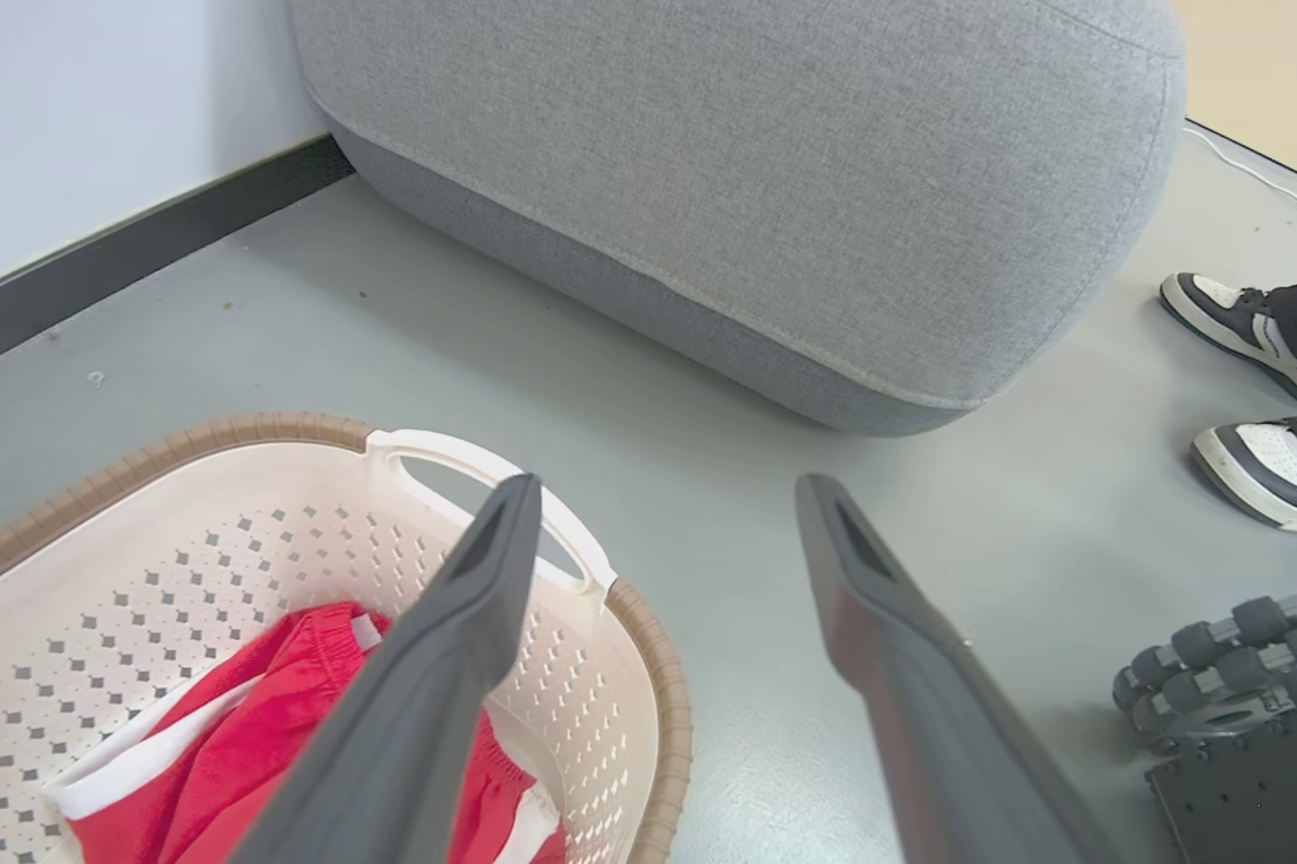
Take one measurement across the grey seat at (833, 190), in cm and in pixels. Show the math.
Physical size: about 52.9 cm
Opposite edges: (378, 190), (1160, 190)
Size in the image = 1160 - 378 = 782 px
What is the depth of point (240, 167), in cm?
50.2
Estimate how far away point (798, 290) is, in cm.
38.8
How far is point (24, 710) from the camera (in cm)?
21.3
